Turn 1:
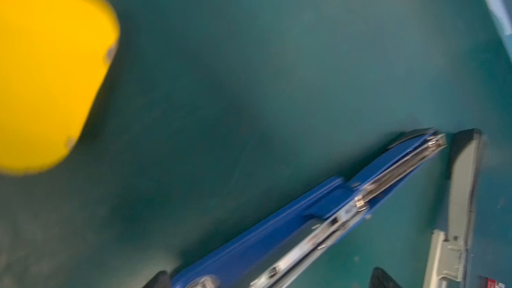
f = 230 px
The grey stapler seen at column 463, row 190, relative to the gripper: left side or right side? Looks like right.
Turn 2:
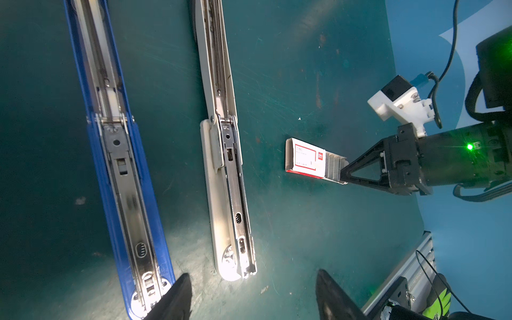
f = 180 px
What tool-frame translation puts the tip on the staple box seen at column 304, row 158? It's 7.3 centimeters to the right, 0.1 centimeters up and 16.1 centimeters forward.
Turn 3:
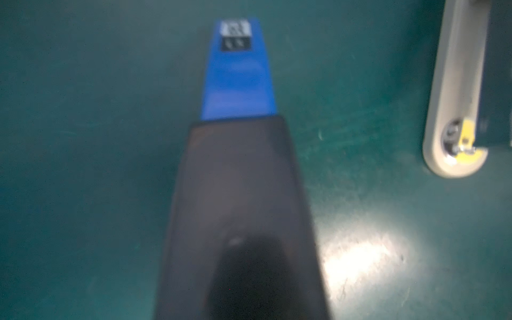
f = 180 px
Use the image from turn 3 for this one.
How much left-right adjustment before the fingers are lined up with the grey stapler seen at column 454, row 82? It's 13.4 centimeters to the right.
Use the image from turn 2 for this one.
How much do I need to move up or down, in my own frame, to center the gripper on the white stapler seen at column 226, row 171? Approximately 1.9 centimeters up.
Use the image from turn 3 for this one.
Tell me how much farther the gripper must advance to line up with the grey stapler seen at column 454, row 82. About 6.7 centimeters along the axis.
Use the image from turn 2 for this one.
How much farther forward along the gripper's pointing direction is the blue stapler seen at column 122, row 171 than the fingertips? Roughly 4.9 centimeters ahead of the tips.
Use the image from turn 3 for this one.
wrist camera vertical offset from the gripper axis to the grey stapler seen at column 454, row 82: Go 8.6 centimeters up.
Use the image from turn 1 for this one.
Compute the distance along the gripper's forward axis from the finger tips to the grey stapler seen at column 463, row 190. 16.0 centimeters along the approach axis.
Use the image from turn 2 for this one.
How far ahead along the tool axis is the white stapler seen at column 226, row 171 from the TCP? 8.6 centimeters forward.
